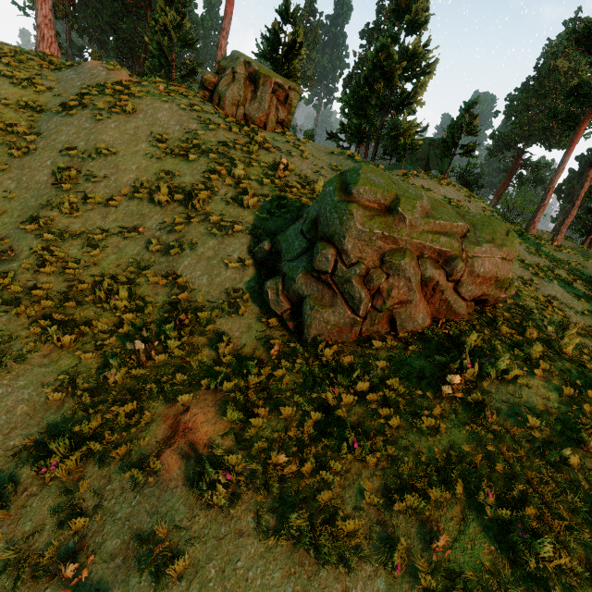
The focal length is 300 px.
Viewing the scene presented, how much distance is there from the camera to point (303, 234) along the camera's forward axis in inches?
287

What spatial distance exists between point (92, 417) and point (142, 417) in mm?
966

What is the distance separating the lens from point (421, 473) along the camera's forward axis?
4.98m

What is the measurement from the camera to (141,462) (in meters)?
4.99

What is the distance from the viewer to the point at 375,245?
614 cm

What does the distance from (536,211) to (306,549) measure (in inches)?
1173

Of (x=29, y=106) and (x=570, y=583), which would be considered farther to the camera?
(x=29, y=106)

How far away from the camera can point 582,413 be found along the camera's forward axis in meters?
5.70

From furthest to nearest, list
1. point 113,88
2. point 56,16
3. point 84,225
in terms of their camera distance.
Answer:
point 56,16
point 113,88
point 84,225

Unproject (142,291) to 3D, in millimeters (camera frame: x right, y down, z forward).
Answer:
(-3915, -106, 7570)

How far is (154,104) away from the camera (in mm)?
11188

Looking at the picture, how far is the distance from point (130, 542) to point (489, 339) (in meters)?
7.91

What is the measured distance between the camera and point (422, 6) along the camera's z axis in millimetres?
18266

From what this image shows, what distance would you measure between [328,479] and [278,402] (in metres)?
1.65

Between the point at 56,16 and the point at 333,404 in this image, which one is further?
the point at 56,16

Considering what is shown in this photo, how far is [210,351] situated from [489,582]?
595 cm

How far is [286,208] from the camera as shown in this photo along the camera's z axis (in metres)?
9.22

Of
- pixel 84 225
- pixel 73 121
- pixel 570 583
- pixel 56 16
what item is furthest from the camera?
pixel 56 16

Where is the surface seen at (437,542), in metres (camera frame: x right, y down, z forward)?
(2.13, 3.69, 4.43)

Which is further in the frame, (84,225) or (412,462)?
(84,225)

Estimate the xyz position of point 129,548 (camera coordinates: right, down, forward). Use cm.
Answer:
(-248, 374, 439)

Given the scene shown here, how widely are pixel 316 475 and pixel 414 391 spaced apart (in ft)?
8.58

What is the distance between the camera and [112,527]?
4.55 metres
